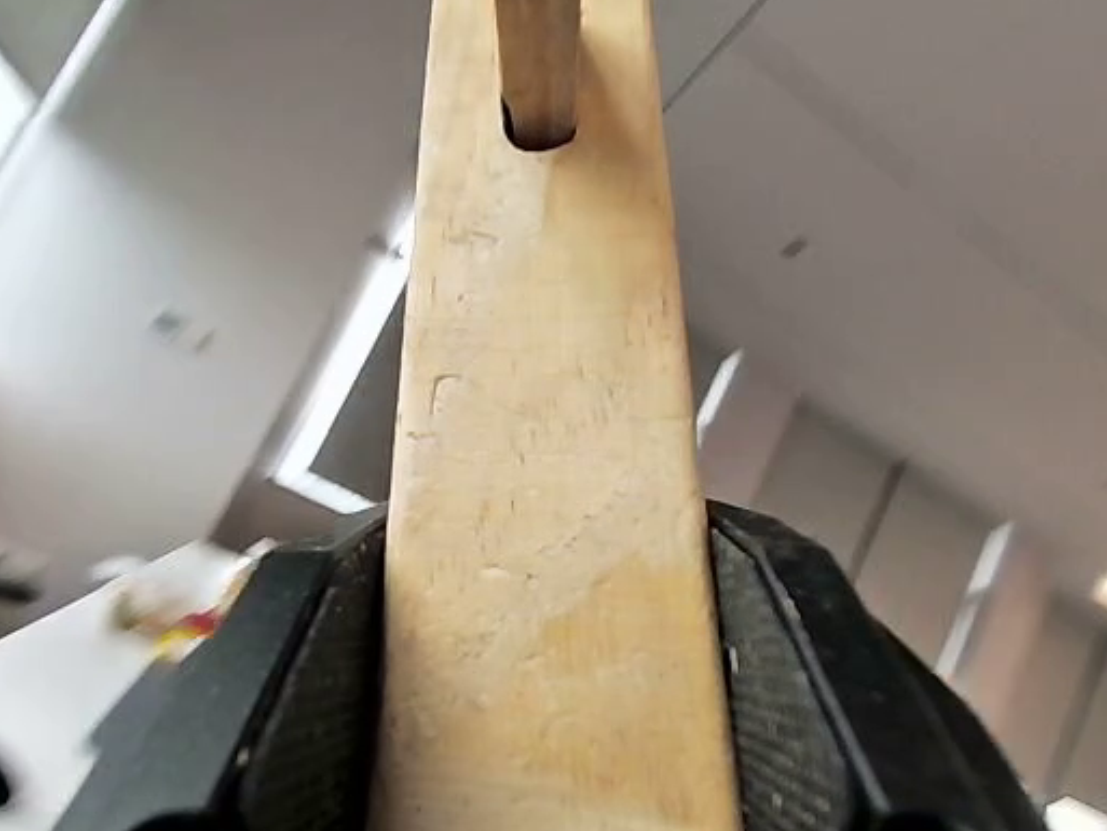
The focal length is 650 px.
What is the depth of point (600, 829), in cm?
7.1
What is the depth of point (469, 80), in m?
0.103
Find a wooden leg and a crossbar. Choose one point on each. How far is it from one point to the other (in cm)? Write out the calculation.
Wooden leg: at (547, 454), depth ≈ 8.5 cm
Crossbar: at (538, 22), depth ≈ 8.4 cm
Difference across the image ≈ 5.5 cm
Depth difference = 8.5 - 8.4 = 0.1 cm
Total distance = √(difference across the image² + depth difference²) = √(5.5² + 0.1²) = 5.5 cm
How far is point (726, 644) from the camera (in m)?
0.079
